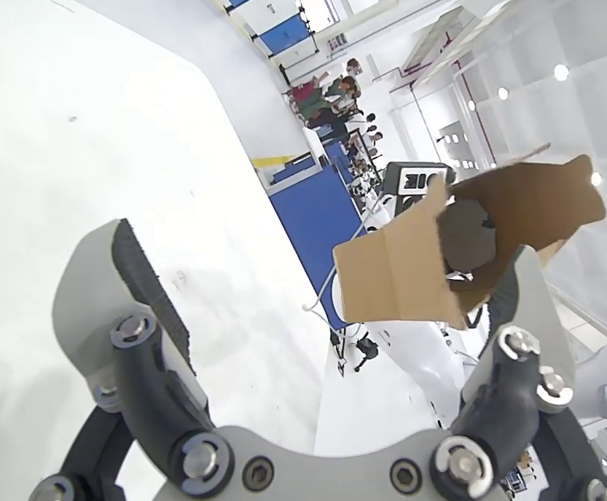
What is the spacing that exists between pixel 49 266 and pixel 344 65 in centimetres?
716.7

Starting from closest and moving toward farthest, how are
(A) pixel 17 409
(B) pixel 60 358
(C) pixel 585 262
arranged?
(A) pixel 17 409 → (B) pixel 60 358 → (C) pixel 585 262

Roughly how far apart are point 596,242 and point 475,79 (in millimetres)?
3833

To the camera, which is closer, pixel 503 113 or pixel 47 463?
pixel 47 463

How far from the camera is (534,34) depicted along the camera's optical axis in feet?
15.89

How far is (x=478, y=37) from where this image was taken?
6027 mm

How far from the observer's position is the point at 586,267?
5.52 metres

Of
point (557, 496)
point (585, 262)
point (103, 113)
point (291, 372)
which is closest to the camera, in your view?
point (557, 496)

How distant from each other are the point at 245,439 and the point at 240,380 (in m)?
0.32

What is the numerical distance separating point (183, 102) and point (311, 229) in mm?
835

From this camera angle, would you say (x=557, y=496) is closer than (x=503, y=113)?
Yes

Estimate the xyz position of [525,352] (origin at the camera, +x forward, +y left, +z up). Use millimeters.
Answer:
(80, -53, -24)

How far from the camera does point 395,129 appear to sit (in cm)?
702.9

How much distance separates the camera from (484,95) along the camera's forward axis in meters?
6.47

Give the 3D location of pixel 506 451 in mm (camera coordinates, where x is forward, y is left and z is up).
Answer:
(63, -38, -38)

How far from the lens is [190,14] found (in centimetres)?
319.5

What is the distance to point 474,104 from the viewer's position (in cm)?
676.9

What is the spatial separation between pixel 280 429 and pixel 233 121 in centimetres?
309.1

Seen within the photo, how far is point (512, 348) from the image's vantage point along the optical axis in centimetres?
8.1

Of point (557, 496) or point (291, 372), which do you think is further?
point (291, 372)

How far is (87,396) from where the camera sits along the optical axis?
0.704 ft

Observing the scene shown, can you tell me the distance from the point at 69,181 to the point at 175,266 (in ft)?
0.39

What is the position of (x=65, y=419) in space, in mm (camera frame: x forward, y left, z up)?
(198, 131, -93)
